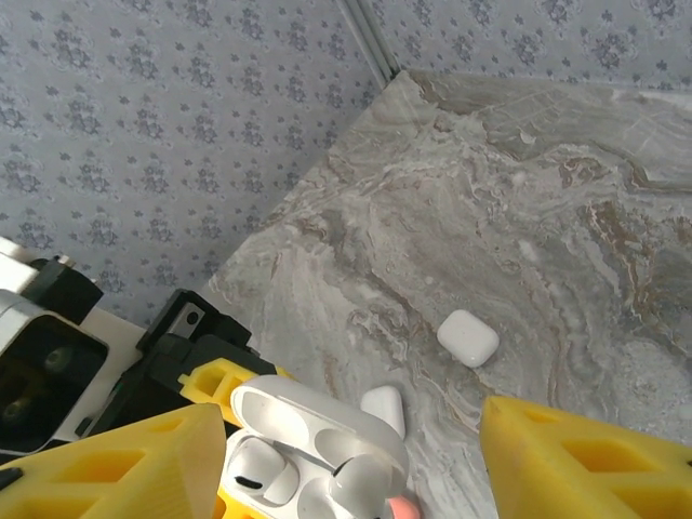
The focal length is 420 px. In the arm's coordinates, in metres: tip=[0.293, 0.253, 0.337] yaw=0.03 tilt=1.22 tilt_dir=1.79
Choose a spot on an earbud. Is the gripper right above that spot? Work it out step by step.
Earbud: at (261, 473)
Where the gripper would land: (409, 460)
Error right in the picture ≈ -0.045 m
Error up in the picture ≈ 0.000 m
Picture right, in the arm's axes = (cos(yaw), sin(yaw)) = (cos(0.03), sin(0.03)) = (1.000, 0.030)
Picture up, in the arm's axes = (-sin(yaw), cos(yaw)) = (-0.030, 1.000)
Move = error right × picture right + error up × picture up = -0.045 × (1.000, 0.030) + 0.000 × (-0.030, 1.000) = (-0.045, -0.001) m
New position = tip + move = (0.293, 0.253) + (-0.045, -0.001) = (0.248, 0.252) m
Length of the move = √((-0.045)² + (-0.001)²) = 0.045 m
Lined up (within 0.02 m)? 0.045 ≥ 0.02, so no
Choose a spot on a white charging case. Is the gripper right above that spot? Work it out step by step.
White charging case: at (318, 431)
Where the gripper would land: (409, 460)
Error right in the picture ≈ -0.024 m
Error up in the picture ≈ 0.009 m
Picture right, in the arm's axes = (cos(yaw), sin(yaw)) = (cos(0.03), sin(0.03)) = (1.000, 0.030)
Picture up, in the arm's axes = (-sin(yaw), cos(yaw)) = (-0.030, 1.000)
Move = error right × picture right + error up × picture up = -0.024 × (1.000, 0.030) + 0.009 × (-0.030, 1.000) = (-0.024, 0.008) m
New position = tip + move = (0.293, 0.253) + (-0.024, 0.008) = (0.269, 0.261) m
Length of the move = √((-0.024)² + 0.008²) = 0.025 m
Lined up (within 0.02 m)? 0.025 ≥ 0.02, so no
